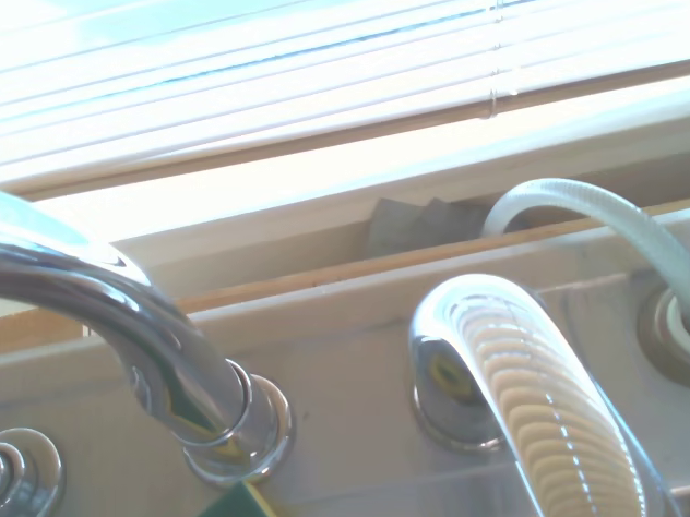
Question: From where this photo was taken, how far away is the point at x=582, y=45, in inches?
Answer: Close to 16.1in.

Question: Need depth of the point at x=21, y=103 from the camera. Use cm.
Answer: Approximately 41.7cm.

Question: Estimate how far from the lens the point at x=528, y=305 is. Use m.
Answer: The camera is 0.192m from the point at x=528, y=305.

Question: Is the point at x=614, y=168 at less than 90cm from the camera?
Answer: Yes

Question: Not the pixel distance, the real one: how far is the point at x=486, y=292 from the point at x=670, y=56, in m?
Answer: Straight line: 0.297m.

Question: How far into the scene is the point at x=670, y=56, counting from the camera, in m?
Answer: Approximately 0.410m.

